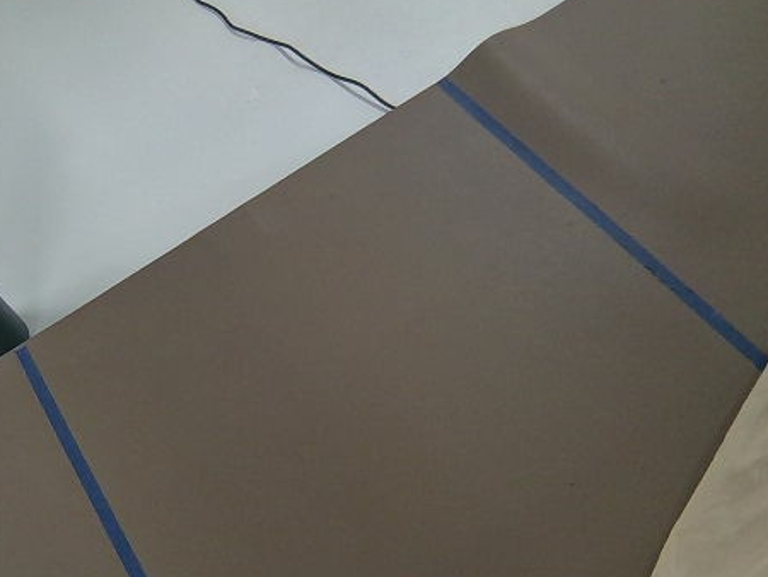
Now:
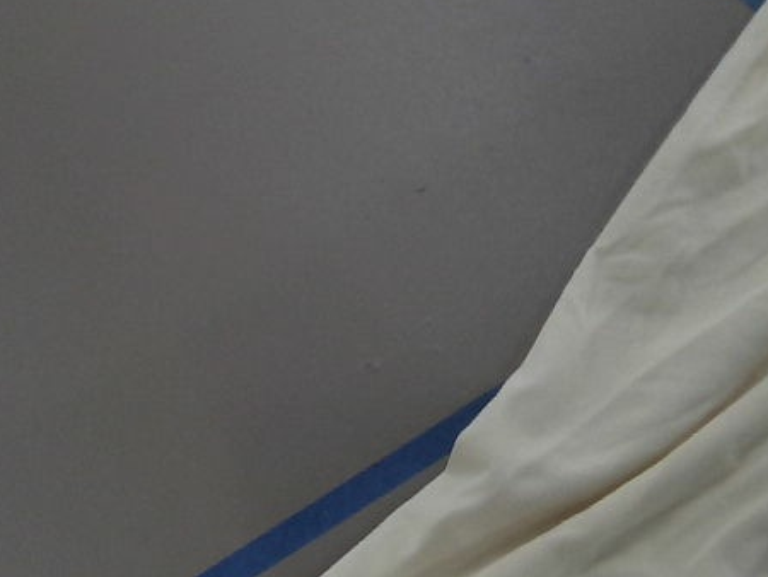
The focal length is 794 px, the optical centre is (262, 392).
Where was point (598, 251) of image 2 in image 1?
[678, 532]
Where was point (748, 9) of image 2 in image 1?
[757, 372]
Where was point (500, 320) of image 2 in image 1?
[625, 571]
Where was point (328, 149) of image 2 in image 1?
[510, 453]
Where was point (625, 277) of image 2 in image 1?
[694, 549]
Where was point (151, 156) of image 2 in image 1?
[399, 452]
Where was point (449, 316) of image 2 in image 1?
[595, 568]
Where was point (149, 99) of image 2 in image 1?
[391, 411]
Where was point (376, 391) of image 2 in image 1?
out of view
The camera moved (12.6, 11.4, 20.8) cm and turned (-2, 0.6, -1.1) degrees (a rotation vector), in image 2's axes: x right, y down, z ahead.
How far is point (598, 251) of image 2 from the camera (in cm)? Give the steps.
Same point in image 1: (678, 532)
Lens distortion: small
Corrected for the turn = (678, 532) rotated by (2, -0.6, 1.1) degrees = (663, 511)
Parallax in y = 511 - 251 = 260 px
Pixels from centre = 511 - 392 = 119 px
Depth = (focal length * move down - pixels from centre * move ahead) / parallax = (794 * 11.4 - 119 * 20.8) / 260 = (9051.6 - 2475.2) / 260 = 6576.4 / 260 = 25.3 cm
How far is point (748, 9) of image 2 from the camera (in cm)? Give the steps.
Same point in image 1: (757, 372)
Lens distortion: small
Corrected for the turn = (757, 372) rotated by (2, -0.6, 1.1) degrees = (747, 354)
Parallax in y = 354 - 9 = 345 px
Pixels from centre = 354 - 392 = -38 px
Depth = (focal length * move down - pixels from centre * move ahead) / parallax = (794 * 11.4 - (-38) * 20.8) / 345 = (9051.6 - (-790.4)) / 345 = 9842 / 345 = 28.5 cm
